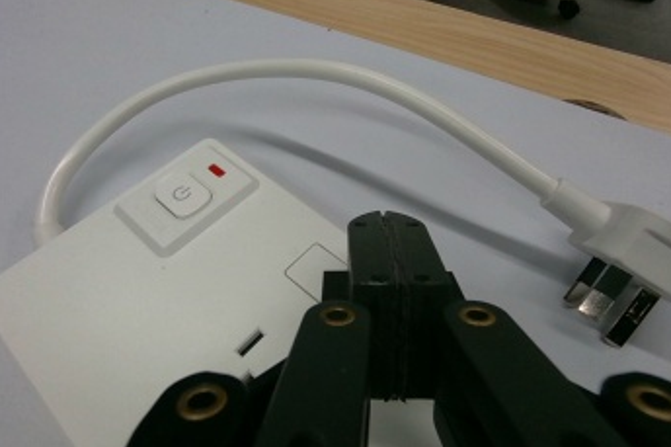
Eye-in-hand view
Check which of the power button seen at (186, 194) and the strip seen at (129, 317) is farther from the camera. The power button
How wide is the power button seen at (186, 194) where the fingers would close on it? 13 mm
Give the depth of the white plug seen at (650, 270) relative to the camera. 113 mm
